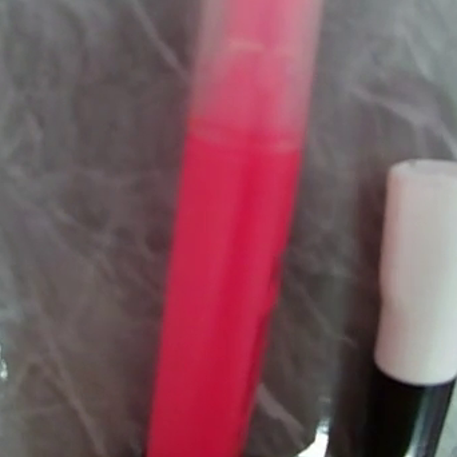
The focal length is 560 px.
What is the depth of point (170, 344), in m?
0.07
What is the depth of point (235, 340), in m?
0.07
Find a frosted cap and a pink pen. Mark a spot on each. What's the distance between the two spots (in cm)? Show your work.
Frosted cap: at (441, 202), depth ≈ 7.0 cm
Pink pen: at (255, 52), depth ≈ 6.4 cm
Difference in the image plane ≈ 3.1 cm
Depth difference = 7.0 - 6.4 = 0.6 cm
Distance = √(difference in the image plane² + depth difference²) = √(3.1² + 0.6²) = 3.2 cm
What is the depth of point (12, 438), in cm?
8.9
